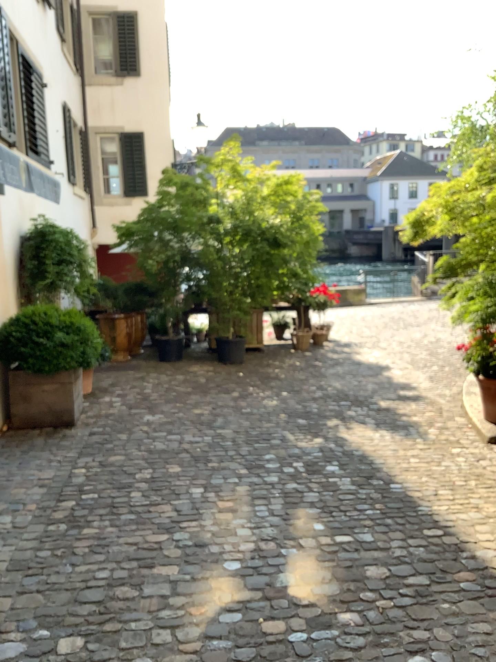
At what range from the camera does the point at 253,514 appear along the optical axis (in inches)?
131

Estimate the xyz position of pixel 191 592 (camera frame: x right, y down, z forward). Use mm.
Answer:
(-263, 1194, 2535)

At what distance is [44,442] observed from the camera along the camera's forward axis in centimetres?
470

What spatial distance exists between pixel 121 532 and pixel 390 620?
59.5 inches

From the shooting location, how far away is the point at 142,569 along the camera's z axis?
273 cm

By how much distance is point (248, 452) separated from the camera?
4.47 metres

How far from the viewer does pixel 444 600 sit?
2.48 meters

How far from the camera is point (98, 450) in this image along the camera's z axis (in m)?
4.50

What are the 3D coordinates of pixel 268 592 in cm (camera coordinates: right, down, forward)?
(9, 119, 253)

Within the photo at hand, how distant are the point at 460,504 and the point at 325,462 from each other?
3.43 feet

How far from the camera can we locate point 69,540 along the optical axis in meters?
3.02

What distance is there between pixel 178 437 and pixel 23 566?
85.3 inches

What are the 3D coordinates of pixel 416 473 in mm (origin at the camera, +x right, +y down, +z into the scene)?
(1199, 1035, 4012)

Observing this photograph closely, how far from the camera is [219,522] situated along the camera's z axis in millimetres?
3236

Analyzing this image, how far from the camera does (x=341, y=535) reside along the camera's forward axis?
307 centimetres
